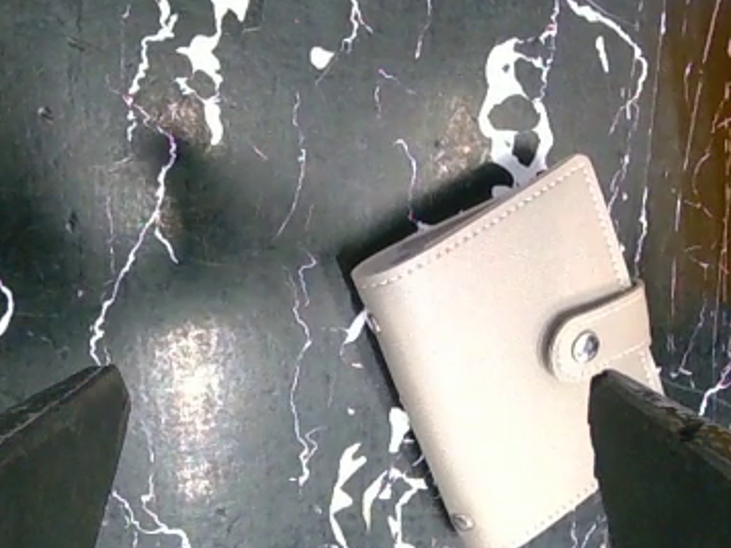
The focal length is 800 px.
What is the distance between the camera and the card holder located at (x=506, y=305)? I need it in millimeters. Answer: 227 mm.
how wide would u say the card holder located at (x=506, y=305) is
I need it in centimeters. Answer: It measures about 8.0 cm.
